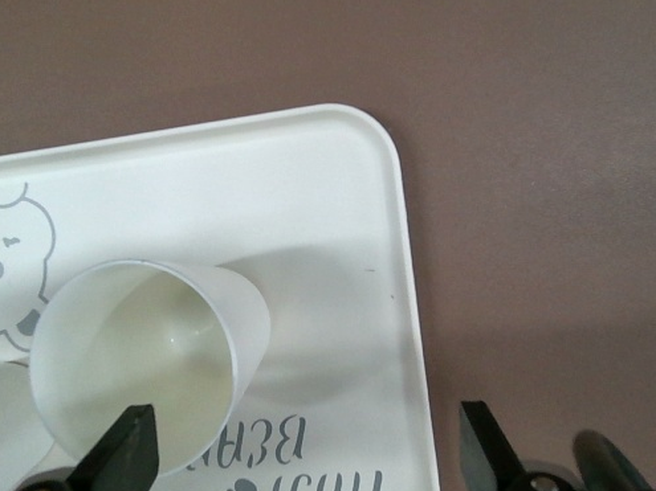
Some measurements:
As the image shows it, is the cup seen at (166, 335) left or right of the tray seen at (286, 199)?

Left

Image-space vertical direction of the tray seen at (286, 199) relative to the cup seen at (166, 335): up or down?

Up

